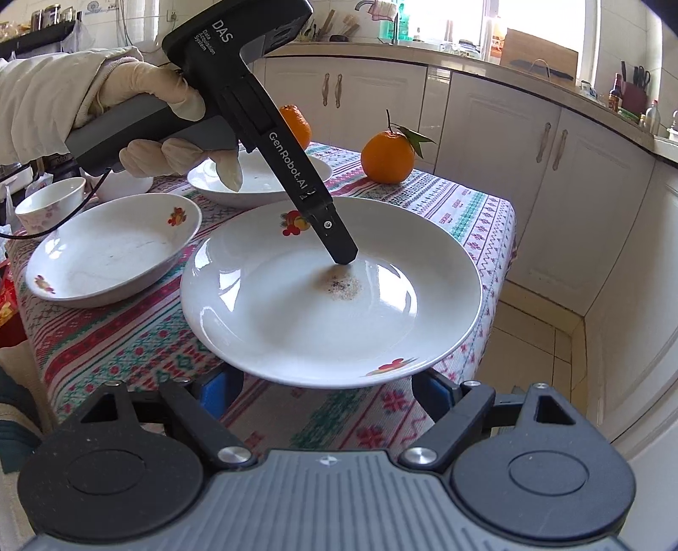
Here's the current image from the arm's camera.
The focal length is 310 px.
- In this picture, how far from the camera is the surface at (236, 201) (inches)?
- About 13 inches.
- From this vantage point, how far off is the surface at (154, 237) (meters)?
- Looks like 0.28 meters.
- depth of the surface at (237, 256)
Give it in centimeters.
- The depth is 20 centimeters.
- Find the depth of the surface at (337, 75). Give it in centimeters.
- Its depth is about 103 centimeters.
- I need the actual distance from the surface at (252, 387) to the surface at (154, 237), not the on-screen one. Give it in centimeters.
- Roughly 20 centimeters in a straight line.
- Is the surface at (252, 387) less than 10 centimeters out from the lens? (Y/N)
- N.
